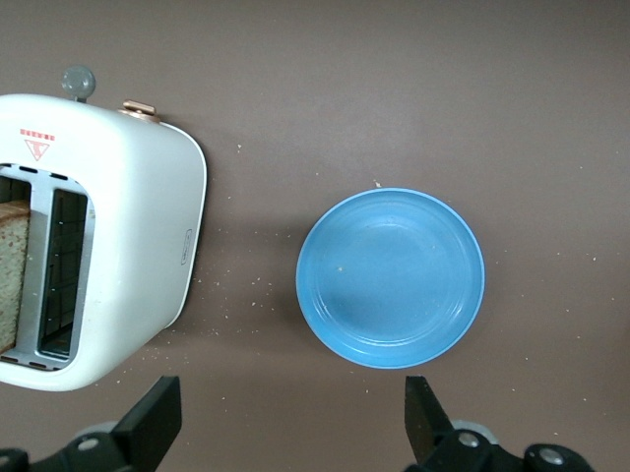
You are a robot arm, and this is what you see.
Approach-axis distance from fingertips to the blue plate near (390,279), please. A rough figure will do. 261 mm
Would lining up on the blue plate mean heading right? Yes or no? yes
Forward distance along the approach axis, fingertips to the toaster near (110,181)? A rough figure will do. 109 mm
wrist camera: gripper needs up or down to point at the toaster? up
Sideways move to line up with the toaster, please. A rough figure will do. left by 135 mm
